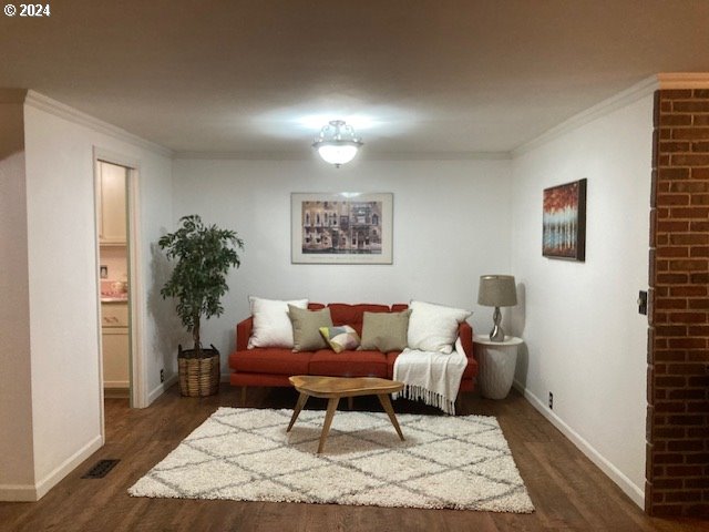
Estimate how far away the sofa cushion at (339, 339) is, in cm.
542.2
